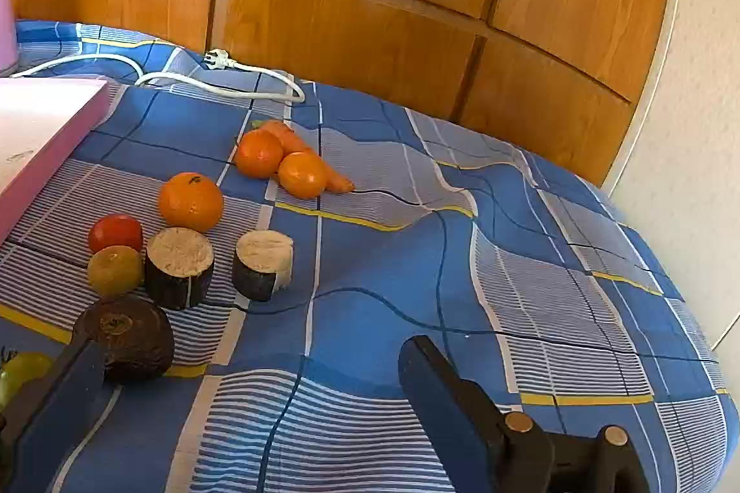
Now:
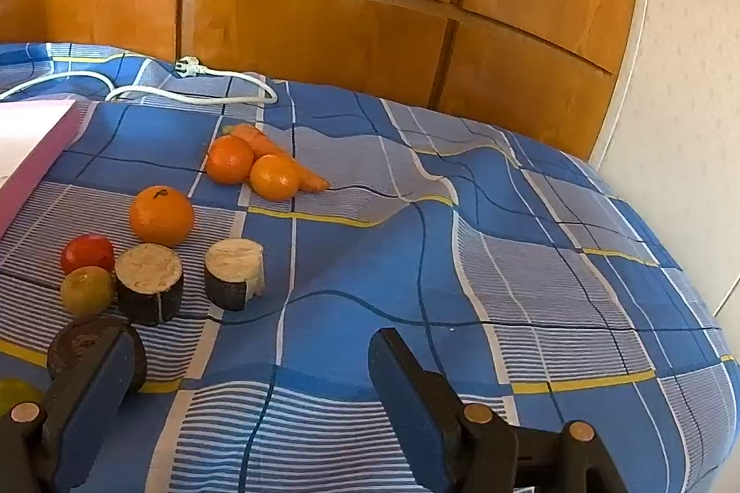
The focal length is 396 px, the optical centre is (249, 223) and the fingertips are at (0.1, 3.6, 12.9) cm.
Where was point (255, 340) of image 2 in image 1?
[281, 331]
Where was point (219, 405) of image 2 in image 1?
[246, 391]
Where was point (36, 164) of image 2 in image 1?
[63, 142]
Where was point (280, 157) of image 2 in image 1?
[308, 155]
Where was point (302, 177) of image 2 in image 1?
[329, 176]
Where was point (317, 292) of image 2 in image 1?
[343, 289]
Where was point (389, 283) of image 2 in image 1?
[410, 287]
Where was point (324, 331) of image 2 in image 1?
[349, 328]
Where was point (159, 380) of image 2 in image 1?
[185, 364]
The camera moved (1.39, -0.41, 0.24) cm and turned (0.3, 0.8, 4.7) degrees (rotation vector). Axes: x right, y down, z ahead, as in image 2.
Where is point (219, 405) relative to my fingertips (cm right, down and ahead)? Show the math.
In image 1: (246, 391)
Lens distortion: too large to triangulate
Estimated depth ≈ 13.6 cm
Right of the camera ≈ -1.1 cm
Down from the camera ≈ 6.7 cm
Offset = (right, down, depth) - fingertips = (-1.1, 6.7, 13.6) - (0.1, 3.6, 12.9) = (-1.2, 3.1, 0.7) cm
Between the fingers? no
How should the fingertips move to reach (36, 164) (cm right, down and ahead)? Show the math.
In image 1: (63, 142)
Lens distortion: too large to triangulate
Estimated depth ≈ 26.6 cm
Right of the camera ≈ -16.1 cm
Down from the camera ≈ -4.5 cm
Offset = (right, down, depth) - fingertips = (-16.1, -4.5, 26.6) - (0.1, 3.6, 12.9) = (-16.2, -8.1, 13.7) cm
Between the fingers? no
